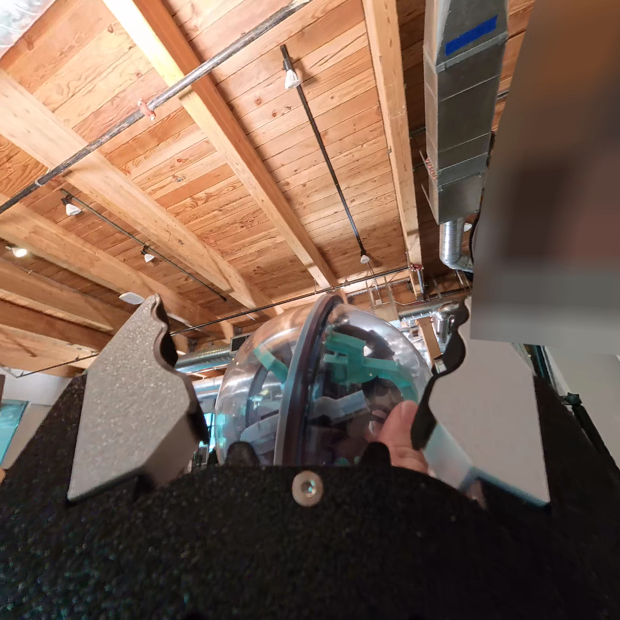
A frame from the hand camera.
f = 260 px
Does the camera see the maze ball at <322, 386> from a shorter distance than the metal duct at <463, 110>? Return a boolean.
true
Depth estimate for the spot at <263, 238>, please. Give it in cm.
~335.5 centimeters
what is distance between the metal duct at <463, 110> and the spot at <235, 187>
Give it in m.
~2.050 meters
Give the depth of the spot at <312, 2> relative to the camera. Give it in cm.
~162.1 centimeters
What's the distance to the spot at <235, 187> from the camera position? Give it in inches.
~106.2 inches
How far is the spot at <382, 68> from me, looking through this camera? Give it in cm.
~162.6 centimeters
